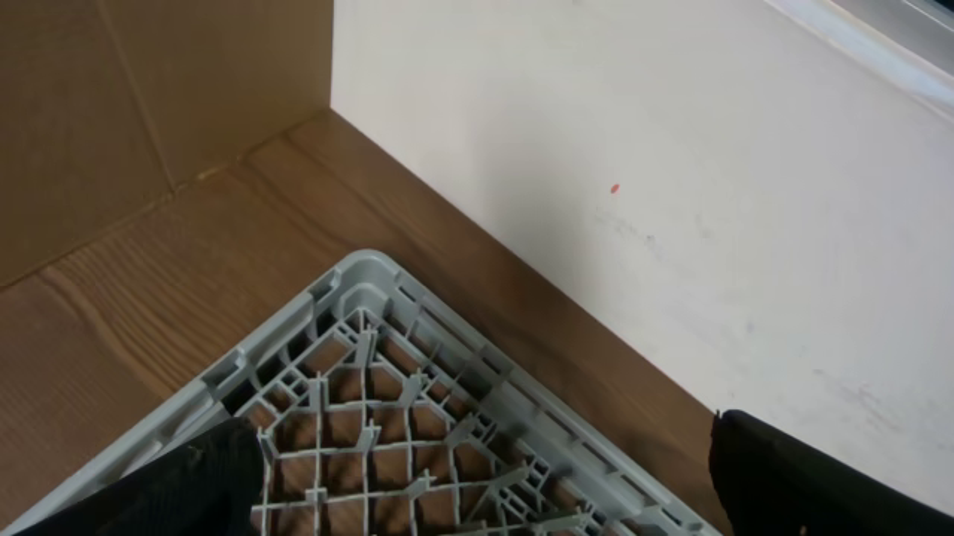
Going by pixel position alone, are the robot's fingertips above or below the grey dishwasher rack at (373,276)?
In the photo, the robot's fingertips are below the grey dishwasher rack at (373,276).

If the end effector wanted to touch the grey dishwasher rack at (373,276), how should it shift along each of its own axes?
Move the gripper 9.6cm left, 12.4cm down and 31.5cm forward.

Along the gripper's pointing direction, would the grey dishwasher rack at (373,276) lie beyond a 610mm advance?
no

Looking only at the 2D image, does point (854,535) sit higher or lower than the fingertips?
Point (854,535) is lower in the 2D image.

